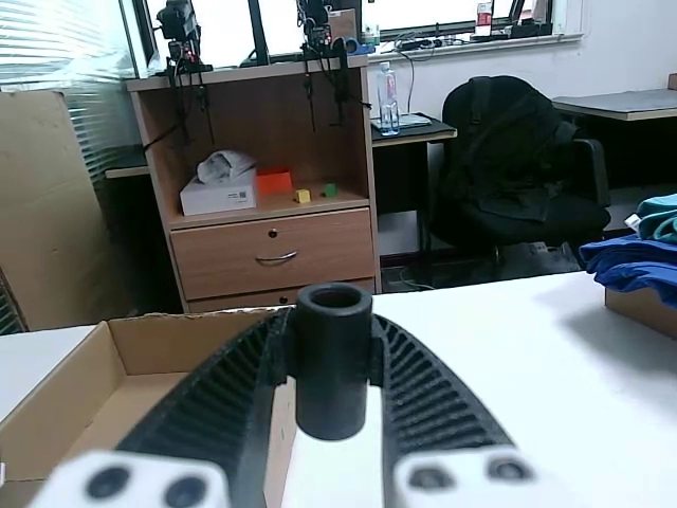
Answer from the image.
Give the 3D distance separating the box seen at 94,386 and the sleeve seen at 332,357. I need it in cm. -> 26.6 cm
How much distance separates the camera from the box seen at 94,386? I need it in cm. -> 32.4 cm
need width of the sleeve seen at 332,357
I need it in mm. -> 20 mm
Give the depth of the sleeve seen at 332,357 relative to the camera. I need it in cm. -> 12.3 cm
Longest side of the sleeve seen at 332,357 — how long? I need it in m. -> 0.042 m
